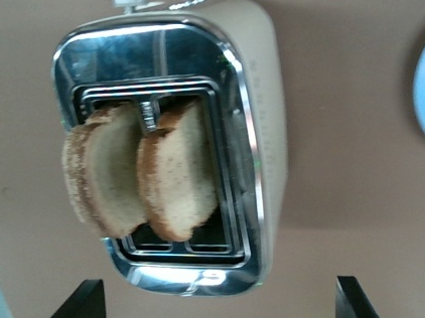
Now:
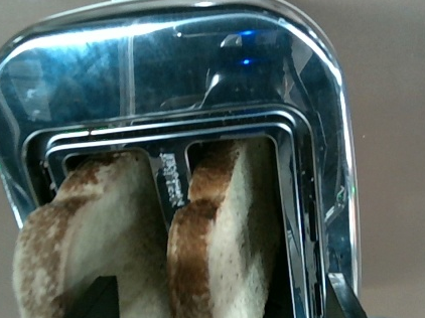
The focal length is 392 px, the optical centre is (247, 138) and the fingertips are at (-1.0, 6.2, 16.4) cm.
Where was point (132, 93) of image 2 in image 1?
[126, 67]
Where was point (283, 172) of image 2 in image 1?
[207, 116]
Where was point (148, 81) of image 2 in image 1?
[134, 61]
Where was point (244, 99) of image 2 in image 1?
[185, 73]
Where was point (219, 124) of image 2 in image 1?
[172, 87]
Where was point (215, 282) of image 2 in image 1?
[163, 172]
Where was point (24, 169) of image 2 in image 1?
[72, 107]
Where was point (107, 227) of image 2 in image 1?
[112, 141]
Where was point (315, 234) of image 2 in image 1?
[228, 157]
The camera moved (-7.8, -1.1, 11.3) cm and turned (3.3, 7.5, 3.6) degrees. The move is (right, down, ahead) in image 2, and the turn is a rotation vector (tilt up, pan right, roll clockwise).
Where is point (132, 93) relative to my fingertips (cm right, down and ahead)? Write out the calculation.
In image 1: (126, 67)
Lens distortion: small
Corrected for the turn = (126, 67) rotated by (-3.3, -7.5, -3.6) degrees = (65, 97)
Shift in x = 65 - 132 = -67 px
Pixels from centre = 65 - 247 = -182 px
Depth = (focal length × move right - pixels from centre × move ahead) / shift = (392 × (-7.8) - (-182) × 11.3) / (-67) = (-3057.6 - (-2056.6)) / (-67) = -1001 / (-67) = 14.9 cm
Right of the camera = (x - centre x) × depth / focal length = (132 - 247) × 14.9 / 392 = -4.4 cm
Down from the camera = (y - centre y) × depth / focal length = (93 - 138) × 14.9 / 392 = -1.7 cm
Offset = (right, down, depth) - fingertips = (-4.4, -1.7, 14.9) - (-1.0, 6.2, 16.4) = (-3.4, -7.9, -1.5) cm
If I closed now, would that point be between the fingertips? no
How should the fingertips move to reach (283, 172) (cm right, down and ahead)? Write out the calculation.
In image 1: (207, 116)
Lens distortion: small
Corrected for the turn = (207, 116) rotated by (-3.3, -7.5, -3.6) degrees = (154, 143)
Shift in x = 154 - 283 = -129 px
Pixels from centre = 154 - 247 = -93 px
Depth = (focal length × move right - pixels from centre × move ahead) / shift = (392 × (-7.8) - (-93) × 11.3) / (-129) = (-3057.6 - (-1050.9)) / (-129) = -2006.7 / (-129) = 15.6 cm
Right of the camera = (x - centre x) × depth / focal length = (283 - 247) × 15.6 / 392 = 1.4 cm
Down from the camera = (y - centre y) × depth / focal length = (172 - 138) × 15.6 / 392 = 1.4 cm
Offset = (right, down, depth) - fingertips = (1.4, 1.4, 15.6) - (-1.0, 6.2, 16.4) = (2.4, -4.8, -0.8) cm
If I closed now, would that point be between the fingertips? no
